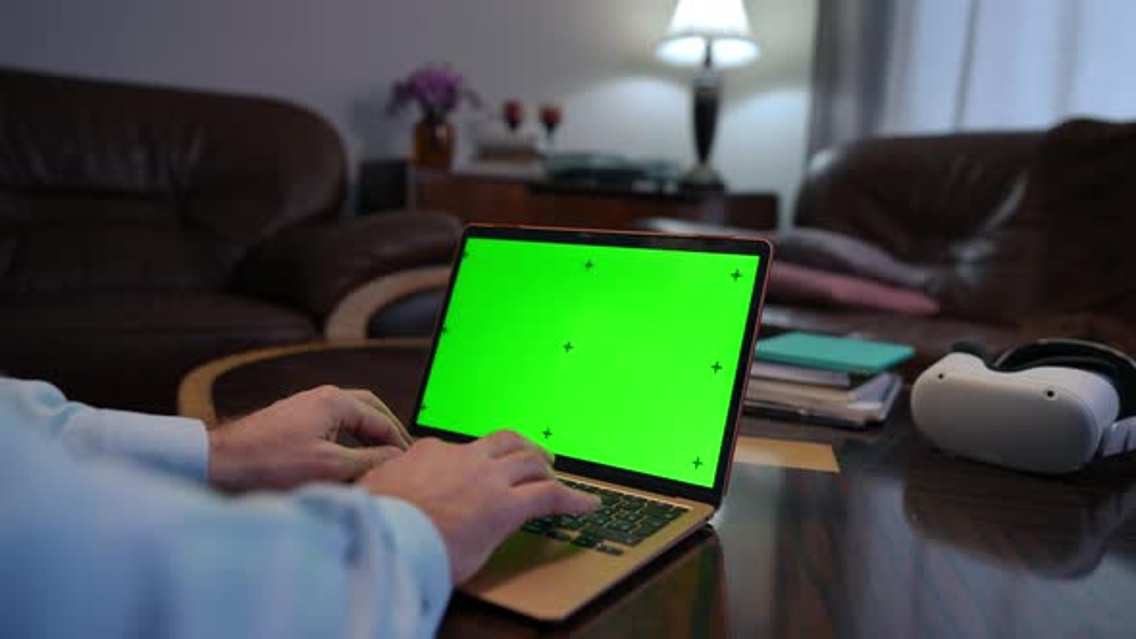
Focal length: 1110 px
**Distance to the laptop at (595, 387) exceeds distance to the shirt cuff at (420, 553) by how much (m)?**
0.252 m

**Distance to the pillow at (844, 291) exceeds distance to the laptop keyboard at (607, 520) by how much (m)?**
1.440 m

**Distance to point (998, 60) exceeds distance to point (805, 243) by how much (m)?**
0.371 m

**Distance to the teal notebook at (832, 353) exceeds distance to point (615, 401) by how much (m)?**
0.280 m

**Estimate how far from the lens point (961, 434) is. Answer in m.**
1.011 m

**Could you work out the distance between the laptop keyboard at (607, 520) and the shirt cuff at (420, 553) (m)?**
0.177 m

